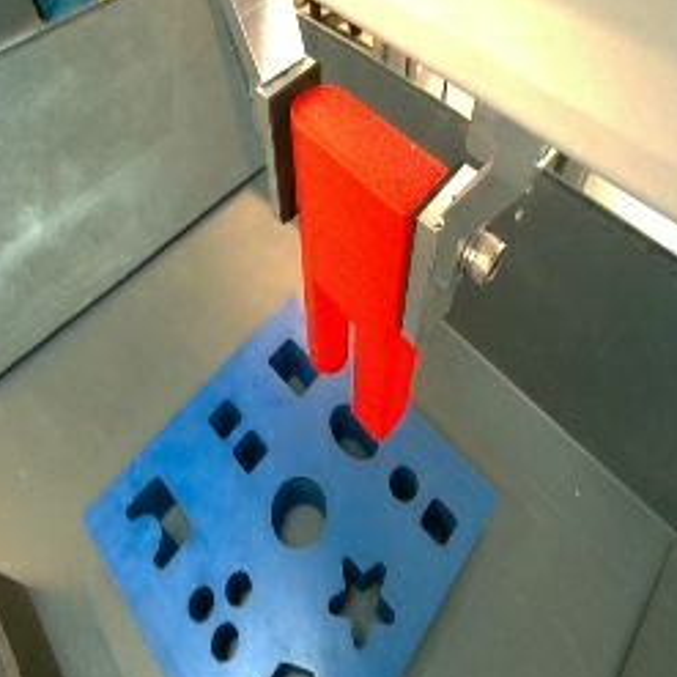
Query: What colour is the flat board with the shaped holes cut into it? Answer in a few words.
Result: Blue
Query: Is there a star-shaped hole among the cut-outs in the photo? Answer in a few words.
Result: Yes, there is.
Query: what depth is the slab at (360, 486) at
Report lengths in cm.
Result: 33.2
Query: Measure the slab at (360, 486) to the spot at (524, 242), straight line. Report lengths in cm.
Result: 20.6
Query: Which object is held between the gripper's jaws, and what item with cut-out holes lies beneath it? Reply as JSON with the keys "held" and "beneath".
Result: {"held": "red two-pronged piece", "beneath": "blue board"}
